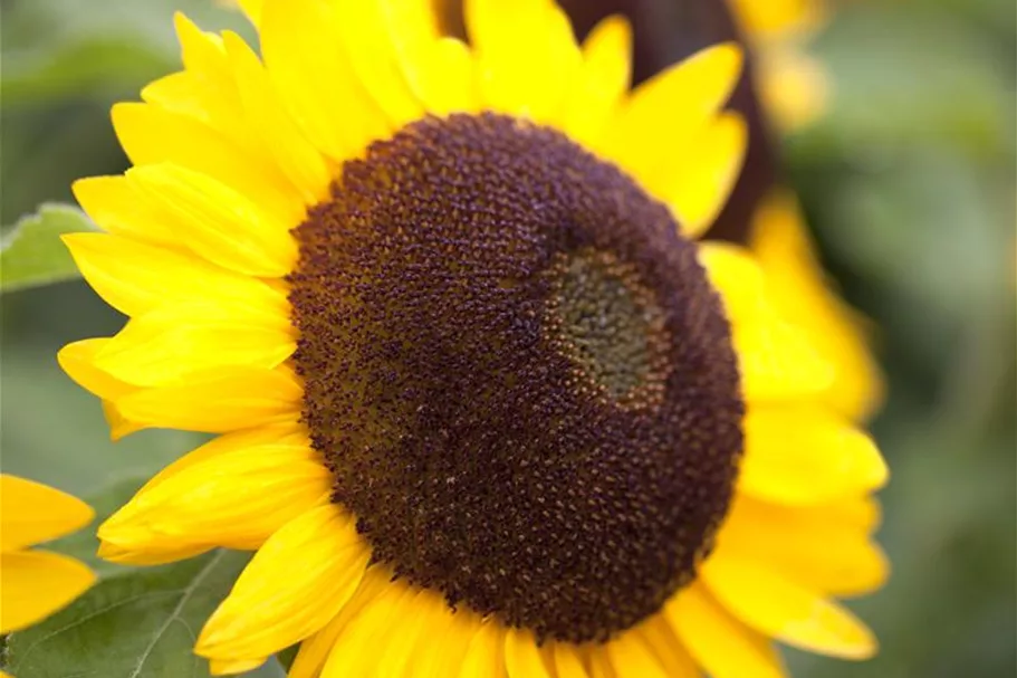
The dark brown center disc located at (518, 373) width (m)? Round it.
I'd put it at 0.10m.
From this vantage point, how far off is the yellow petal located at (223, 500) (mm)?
Roughly 388mm.
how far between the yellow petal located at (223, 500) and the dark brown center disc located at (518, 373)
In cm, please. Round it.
I get 6cm.
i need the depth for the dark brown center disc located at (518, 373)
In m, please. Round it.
Somewhere near 0.41m.
